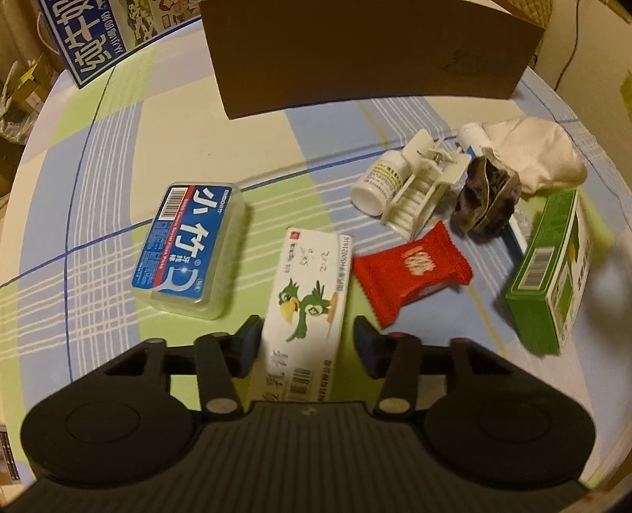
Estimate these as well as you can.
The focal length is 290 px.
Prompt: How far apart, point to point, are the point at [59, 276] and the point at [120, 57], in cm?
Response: Roughly 35.5 centimeters.

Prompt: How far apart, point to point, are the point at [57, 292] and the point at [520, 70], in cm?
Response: Roughly 51.9 centimeters.

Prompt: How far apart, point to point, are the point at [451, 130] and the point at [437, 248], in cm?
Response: Roughly 15.1 centimeters.

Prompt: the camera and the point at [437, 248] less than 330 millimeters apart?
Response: yes

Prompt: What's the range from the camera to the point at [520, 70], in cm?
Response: Roughly 22.8 centimeters.

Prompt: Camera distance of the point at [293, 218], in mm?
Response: Roughly 202 millimeters from the viewpoint.

